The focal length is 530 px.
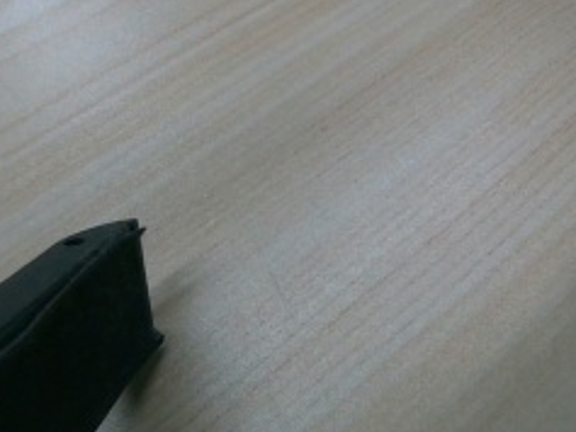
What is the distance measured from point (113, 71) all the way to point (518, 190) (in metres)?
0.099

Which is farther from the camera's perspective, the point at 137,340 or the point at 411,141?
the point at 411,141

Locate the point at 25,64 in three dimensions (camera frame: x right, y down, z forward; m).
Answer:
(-0.063, -0.037, 0.136)

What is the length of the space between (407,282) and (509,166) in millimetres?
36

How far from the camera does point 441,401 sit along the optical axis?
0.303 ft

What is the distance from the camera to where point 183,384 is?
99 mm

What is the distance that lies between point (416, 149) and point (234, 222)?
0.043 m

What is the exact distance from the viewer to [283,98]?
12.4 centimetres

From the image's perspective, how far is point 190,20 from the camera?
0.137m

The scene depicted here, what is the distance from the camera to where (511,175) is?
0.358ft

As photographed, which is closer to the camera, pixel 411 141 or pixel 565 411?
pixel 565 411

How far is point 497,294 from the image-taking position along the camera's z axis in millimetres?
99

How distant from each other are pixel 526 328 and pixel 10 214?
10.7 cm

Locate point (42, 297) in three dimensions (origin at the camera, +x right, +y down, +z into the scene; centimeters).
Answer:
(-2.8, 0.9, 6.6)

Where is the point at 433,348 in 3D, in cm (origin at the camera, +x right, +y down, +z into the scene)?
(2.7, 2.5, 9.6)

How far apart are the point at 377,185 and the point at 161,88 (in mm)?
57

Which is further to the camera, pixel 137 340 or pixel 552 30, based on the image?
pixel 552 30

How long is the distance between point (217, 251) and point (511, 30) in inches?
3.55

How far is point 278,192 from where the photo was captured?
0.372ft

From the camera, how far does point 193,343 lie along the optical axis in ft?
0.335

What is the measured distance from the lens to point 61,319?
0.220 feet
